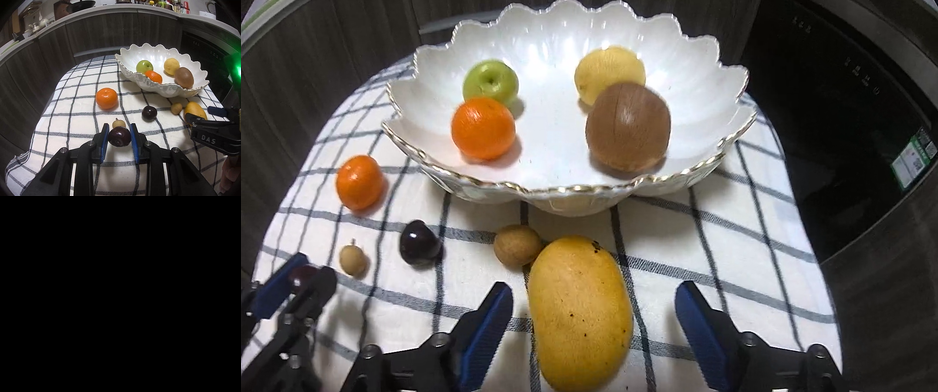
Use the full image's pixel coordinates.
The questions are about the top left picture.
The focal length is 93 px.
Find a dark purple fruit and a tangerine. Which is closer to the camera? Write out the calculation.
Dark purple fruit: pixel (119, 136), depth ≈ 10.2 cm
Tangerine: pixel (106, 98), depth ≈ 17.9 cm
Compare the depths: 10.2 < 17.9
Answer: dark purple fruit
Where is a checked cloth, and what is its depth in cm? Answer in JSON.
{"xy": [72, 108], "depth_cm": 20.6}
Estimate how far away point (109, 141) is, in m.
0.11
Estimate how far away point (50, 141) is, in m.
0.15
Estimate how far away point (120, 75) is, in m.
0.29
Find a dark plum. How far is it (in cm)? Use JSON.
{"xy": [149, 113], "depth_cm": 16.4}
